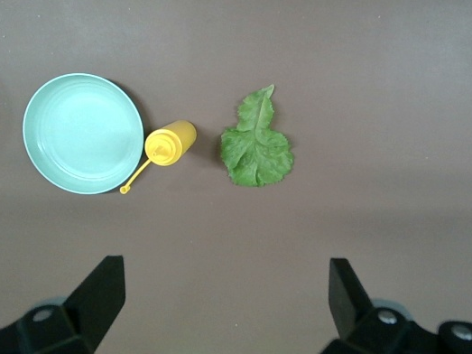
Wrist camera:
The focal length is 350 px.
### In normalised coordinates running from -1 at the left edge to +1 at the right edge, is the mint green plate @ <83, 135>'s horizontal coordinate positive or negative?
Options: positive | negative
negative

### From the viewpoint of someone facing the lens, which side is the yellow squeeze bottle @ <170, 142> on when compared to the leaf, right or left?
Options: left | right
right

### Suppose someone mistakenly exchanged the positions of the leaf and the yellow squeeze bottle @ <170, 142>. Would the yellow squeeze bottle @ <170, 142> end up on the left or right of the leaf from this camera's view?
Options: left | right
right

